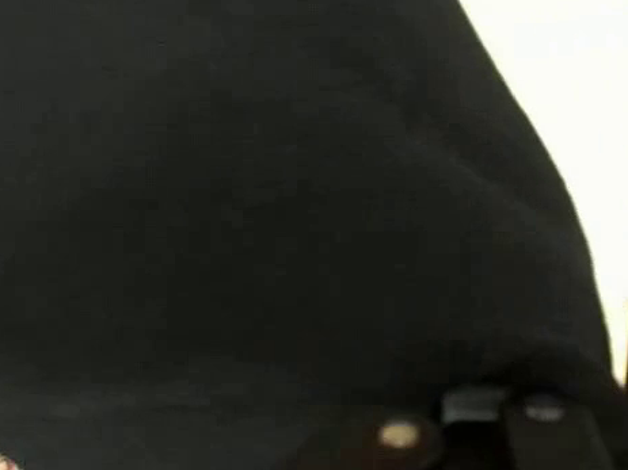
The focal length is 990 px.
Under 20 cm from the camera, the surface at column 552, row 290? Yes.
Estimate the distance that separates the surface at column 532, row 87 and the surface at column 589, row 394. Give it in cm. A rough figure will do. About 22 cm.
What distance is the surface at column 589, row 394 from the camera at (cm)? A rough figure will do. About 14 cm.
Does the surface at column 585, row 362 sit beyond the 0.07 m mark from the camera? Yes.
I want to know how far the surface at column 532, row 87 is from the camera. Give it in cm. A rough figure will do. About 35 cm.
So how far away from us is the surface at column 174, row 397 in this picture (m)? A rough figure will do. About 0.15 m.
